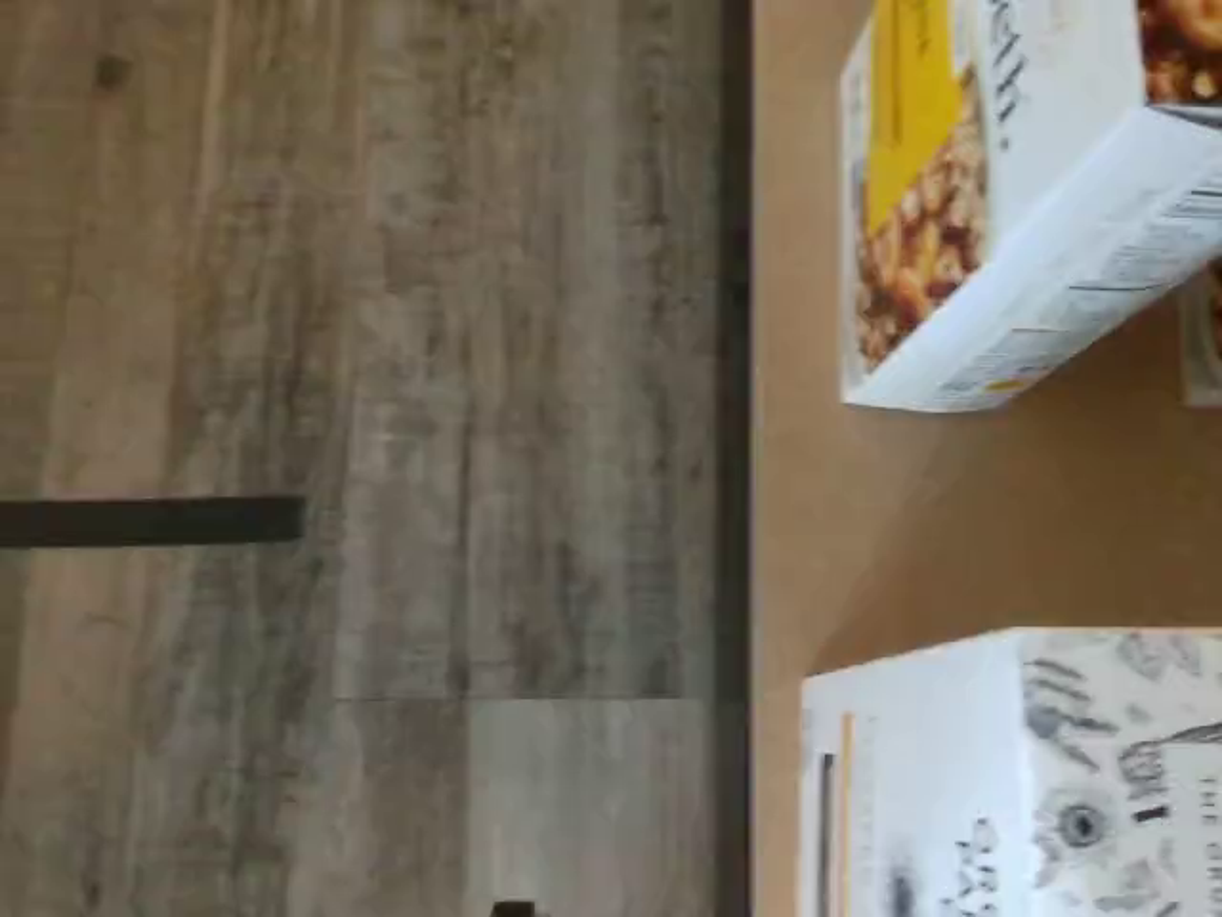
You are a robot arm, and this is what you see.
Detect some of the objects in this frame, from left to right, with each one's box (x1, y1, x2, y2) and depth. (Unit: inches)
1. white patterned box: [800, 629, 1222, 917], 8.2 in
2. white yellow cereal box: [840, 0, 1222, 411], 10.6 in

